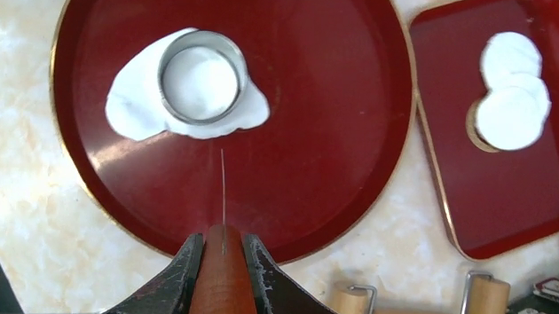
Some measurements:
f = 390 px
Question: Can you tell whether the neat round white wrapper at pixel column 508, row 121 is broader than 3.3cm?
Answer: yes

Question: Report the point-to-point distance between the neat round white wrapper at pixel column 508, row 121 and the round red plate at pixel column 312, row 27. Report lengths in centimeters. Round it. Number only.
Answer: 21

